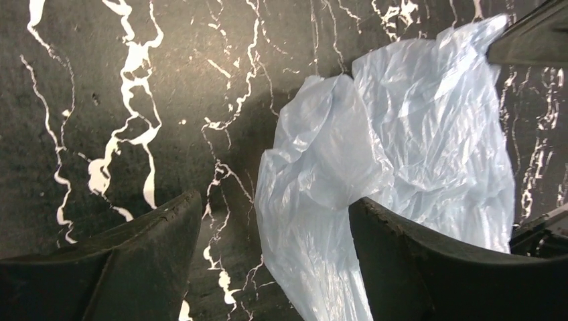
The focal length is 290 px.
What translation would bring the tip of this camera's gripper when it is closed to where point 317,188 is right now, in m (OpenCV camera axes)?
(0.024, -0.003, 0.012)

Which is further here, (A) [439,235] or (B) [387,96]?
(B) [387,96]

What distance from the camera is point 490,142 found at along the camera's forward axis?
20.2cm

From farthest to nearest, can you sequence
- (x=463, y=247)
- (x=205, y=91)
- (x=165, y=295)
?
(x=205, y=91)
(x=165, y=295)
(x=463, y=247)

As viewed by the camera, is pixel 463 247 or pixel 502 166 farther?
pixel 502 166

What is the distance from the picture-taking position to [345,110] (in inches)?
6.34

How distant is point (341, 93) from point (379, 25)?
114mm

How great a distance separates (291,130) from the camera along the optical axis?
0.530 feet

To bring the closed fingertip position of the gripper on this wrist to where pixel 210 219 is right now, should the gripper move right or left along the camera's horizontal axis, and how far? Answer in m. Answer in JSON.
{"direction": "left", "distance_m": 0.045}

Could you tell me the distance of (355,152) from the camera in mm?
158

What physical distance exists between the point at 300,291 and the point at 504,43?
20.2 cm

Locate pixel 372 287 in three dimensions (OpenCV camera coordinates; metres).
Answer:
(0.037, 0.049, 0.114)

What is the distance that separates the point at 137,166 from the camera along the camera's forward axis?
174 mm

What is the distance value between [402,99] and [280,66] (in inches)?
3.34

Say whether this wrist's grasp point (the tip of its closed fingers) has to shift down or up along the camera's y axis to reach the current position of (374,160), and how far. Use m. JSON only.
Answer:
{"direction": "up", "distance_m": 0.019}

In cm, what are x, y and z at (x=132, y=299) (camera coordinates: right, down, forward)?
(-4.1, 3.8, 8.0)

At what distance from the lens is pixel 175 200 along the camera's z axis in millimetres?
128

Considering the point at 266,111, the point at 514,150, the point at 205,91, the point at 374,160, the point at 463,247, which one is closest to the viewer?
the point at 463,247

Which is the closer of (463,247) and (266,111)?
(463,247)

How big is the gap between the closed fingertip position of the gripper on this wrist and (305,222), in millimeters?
27

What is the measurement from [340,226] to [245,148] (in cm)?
8.3

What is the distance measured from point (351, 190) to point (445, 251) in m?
0.09

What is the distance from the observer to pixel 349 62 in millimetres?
228

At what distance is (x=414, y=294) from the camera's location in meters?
0.08

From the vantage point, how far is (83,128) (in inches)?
6.27

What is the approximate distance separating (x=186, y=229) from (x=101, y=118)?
0.291ft

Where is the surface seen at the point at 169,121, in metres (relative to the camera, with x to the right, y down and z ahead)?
(-0.067, -0.026, 0.178)
